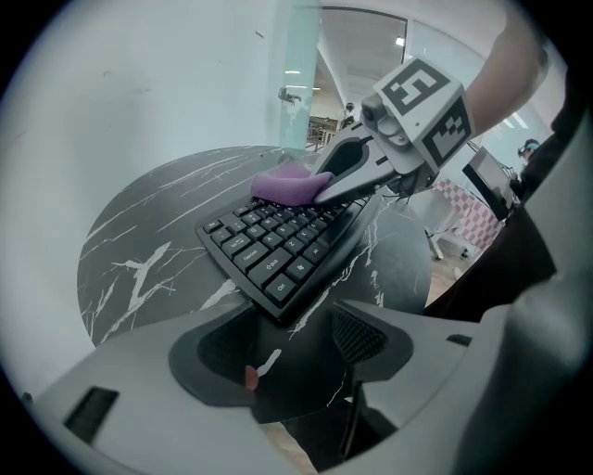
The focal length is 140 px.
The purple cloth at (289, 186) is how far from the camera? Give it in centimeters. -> 16.4 centimeters or so.
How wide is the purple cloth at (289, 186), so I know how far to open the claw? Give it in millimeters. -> Around 79 millimeters across.
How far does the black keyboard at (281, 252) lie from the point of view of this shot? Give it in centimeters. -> The depth is 12.3 centimeters.
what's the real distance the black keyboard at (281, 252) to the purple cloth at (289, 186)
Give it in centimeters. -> I'd say 8.6 centimeters.
